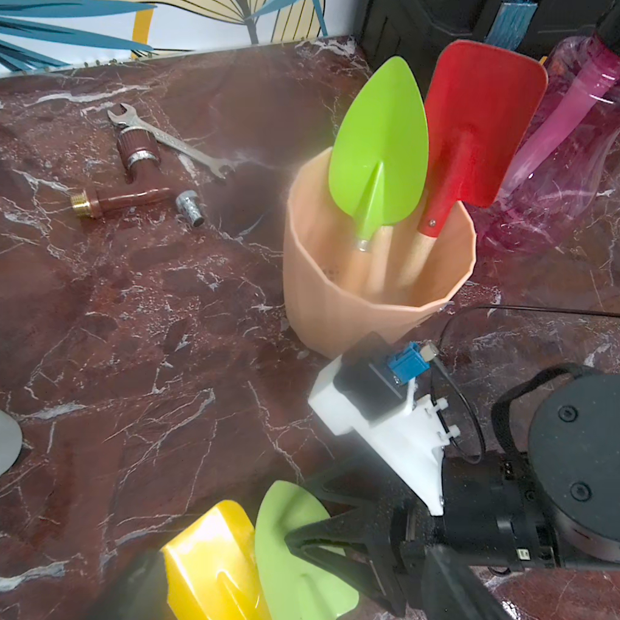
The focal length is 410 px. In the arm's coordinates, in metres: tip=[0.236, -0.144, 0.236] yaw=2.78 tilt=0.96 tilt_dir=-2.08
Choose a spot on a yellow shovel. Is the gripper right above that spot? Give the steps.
Yellow shovel: pixel (215, 585)
Where the gripper would land: (232, 563)
Gap right in the image ~ -0.010 m
Gap up in the image ~ -0.012 m
Image right, in the arm's axes = (cos(yaw), sin(yaw)) = (cos(2.78), sin(2.78)) = (-0.935, 0.354)
Image up, in the arm's axes = (-sin(yaw), cos(yaw)) = (-0.354, -0.935)
Move = gap right * image right + gap up * image up = -0.010 * (-0.935, 0.354) + (-0.012) * (-0.354, -0.935) = (0.014, 0.008) m
New position = tip + move = (0.236, -0.144) + (0.014, 0.008) = (0.250, -0.136) m
Distance to move = sqrt(0.014**2 + 0.008**2) = 0.016 m
Lined up (within 0.02 m)? 0.016 < 0.02, so yes
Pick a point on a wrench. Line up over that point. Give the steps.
Wrench: pixel (166, 139)
Where the gripper would land: (232, 563)
Gap right in the image ~ -0.092 m
Gap up in the image ~ 0.377 m
Image right, in the arm's axes = (cos(yaw), sin(yaw)) = (cos(2.78), sin(2.78)) = (-0.935, 0.354)
Image up, in the arm's axes = (-sin(yaw), cos(yaw)) = (-0.354, -0.935)
Move = gap right * image right + gap up * image up = -0.092 * (-0.935, 0.354) + 0.377 * (-0.354, -0.935) = (-0.047, -0.385) m
New position = tip + move = (0.236, -0.144) + (-0.047, -0.385) = (0.189, -0.529) m
Distance to move = sqrt((-0.047)**2 + (-0.385)**2) = 0.388 m
Already lined up (within 0.02 m)? 0.388 >= 0.02, so no
